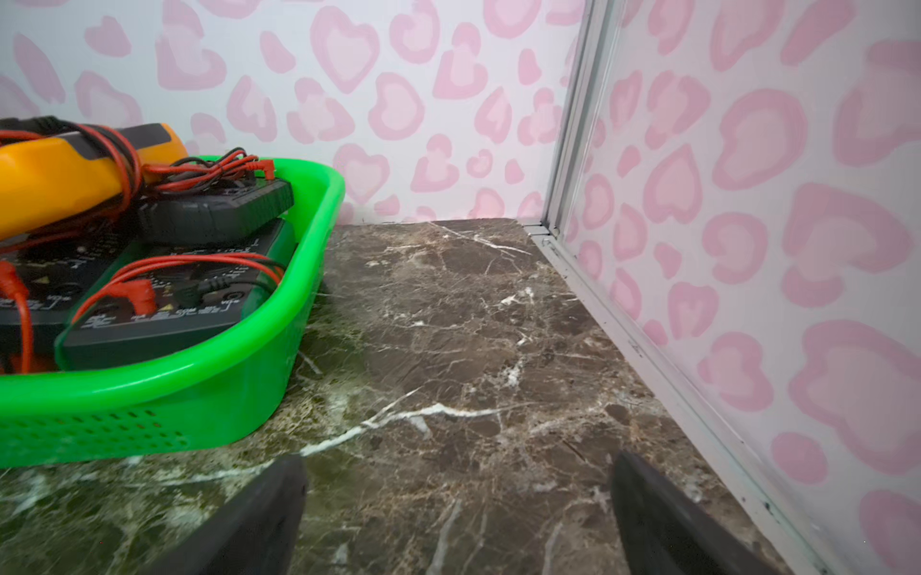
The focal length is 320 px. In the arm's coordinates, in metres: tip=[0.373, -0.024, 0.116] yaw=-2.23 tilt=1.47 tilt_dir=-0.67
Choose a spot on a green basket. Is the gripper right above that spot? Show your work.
Green basket: at (196, 398)
Where the gripper would land: below the picture
Gap right in the picture ≈ -0.125 m
Gap up in the picture ≈ 0.051 m
Picture right, in the arm's axes = (cos(yaw), sin(yaw)) = (cos(-2.23), sin(-2.23)) = (-0.612, -0.790)
Picture up, in the arm's axes = (-sin(yaw), cos(yaw)) = (0.790, -0.612)
Move = gap right × picture right + gap up × picture up = -0.125 × (-0.612, -0.790) + 0.051 × (0.790, -0.612) = (0.117, 0.068) m
New position = tip + move = (0.373, -0.024) + (0.117, 0.068) = (0.490, 0.044) m
Length of the move = √(0.117² + 0.068²) = 0.135 m
Lined up (within 0.02 m)? 0.135 ≥ 0.02, so no
